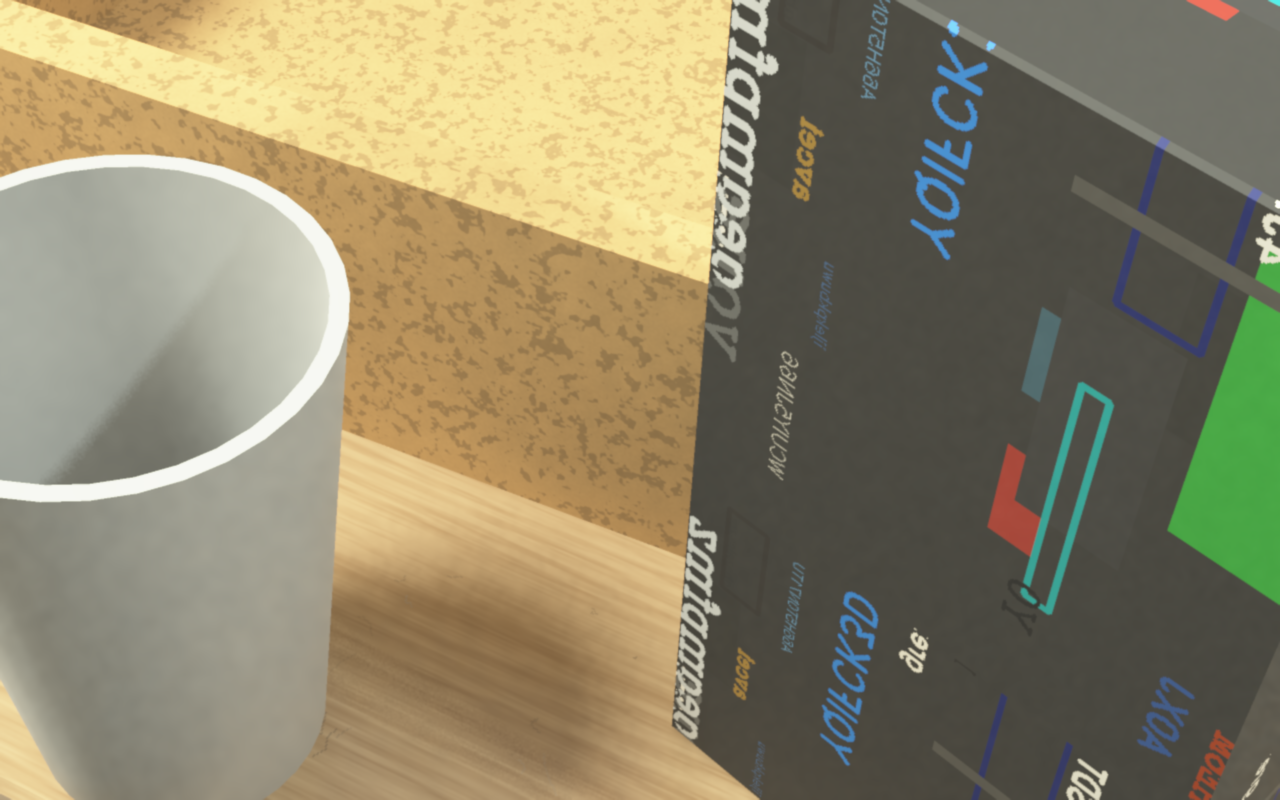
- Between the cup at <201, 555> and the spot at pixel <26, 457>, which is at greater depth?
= spot at pixel <26, 457>
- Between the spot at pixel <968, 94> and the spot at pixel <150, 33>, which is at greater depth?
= spot at pixel <150, 33>
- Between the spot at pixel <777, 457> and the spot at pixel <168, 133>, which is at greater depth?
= spot at pixel <168, 133>
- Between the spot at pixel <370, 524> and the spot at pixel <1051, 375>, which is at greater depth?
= spot at pixel <370, 524>
